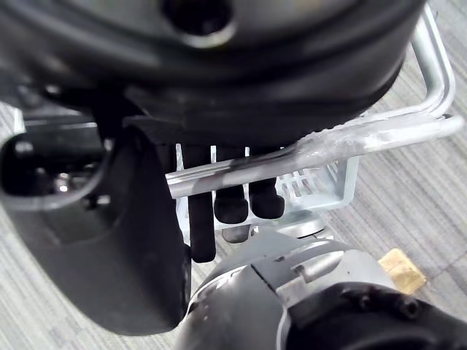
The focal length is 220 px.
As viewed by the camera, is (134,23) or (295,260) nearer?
(134,23)

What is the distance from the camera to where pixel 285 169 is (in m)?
0.102

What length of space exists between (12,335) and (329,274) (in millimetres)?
1233

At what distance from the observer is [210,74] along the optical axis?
1.81 inches

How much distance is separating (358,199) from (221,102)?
68.1 cm

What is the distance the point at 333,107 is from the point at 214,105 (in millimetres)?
32

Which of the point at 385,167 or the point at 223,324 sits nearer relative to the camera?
the point at 223,324

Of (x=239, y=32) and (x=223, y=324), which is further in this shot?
(x=223, y=324)

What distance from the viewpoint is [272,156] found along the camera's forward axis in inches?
3.97

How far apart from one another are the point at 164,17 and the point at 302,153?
3.03 inches

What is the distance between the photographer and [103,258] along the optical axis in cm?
4.9

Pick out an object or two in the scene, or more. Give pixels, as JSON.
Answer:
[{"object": "white mesh basket", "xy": [321, 186]}]

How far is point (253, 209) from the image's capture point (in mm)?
133

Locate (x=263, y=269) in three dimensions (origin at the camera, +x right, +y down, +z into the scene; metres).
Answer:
(0.013, 0.047, 0.113)

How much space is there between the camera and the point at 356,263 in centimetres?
10.7

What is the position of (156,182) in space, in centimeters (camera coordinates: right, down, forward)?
(-2.2, 0.1, 6.0)

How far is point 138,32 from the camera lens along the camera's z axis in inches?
1.56

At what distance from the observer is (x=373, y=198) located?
624 mm
